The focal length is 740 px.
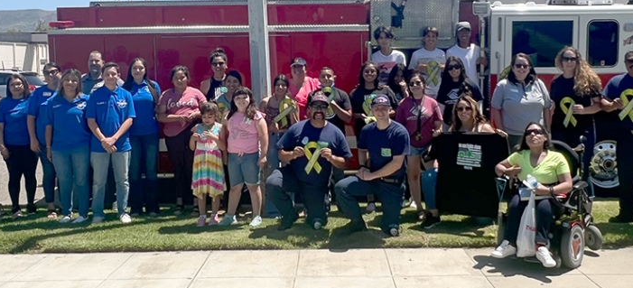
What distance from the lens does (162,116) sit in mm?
8434

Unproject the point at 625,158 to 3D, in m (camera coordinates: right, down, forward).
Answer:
(3.06, 0.14, 7.46)

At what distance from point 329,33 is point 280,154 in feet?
8.05

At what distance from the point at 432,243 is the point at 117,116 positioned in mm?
3553

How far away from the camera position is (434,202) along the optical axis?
7.75 m

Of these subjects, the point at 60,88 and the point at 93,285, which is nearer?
the point at 93,285

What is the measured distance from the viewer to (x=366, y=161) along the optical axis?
7.38m

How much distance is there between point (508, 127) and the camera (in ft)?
26.1

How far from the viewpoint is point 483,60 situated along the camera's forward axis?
924cm

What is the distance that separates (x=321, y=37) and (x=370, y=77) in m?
1.38

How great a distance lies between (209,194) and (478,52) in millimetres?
3751

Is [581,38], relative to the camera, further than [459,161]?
Yes

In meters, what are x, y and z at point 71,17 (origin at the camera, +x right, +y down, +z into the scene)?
(-3.18, -1.64, 9.56)

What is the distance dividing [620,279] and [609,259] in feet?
2.03

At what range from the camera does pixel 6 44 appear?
181 ft

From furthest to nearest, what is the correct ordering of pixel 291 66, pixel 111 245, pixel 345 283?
pixel 291 66
pixel 111 245
pixel 345 283

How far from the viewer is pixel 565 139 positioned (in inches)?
310

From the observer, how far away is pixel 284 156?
7.41 metres

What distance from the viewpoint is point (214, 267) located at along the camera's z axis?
660cm

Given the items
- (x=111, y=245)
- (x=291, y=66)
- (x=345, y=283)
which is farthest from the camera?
(x=291, y=66)

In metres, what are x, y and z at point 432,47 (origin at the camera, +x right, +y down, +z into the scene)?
(1.38, -1.16, 8.93)

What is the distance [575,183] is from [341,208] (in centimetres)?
221

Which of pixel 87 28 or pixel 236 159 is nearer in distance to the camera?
pixel 236 159
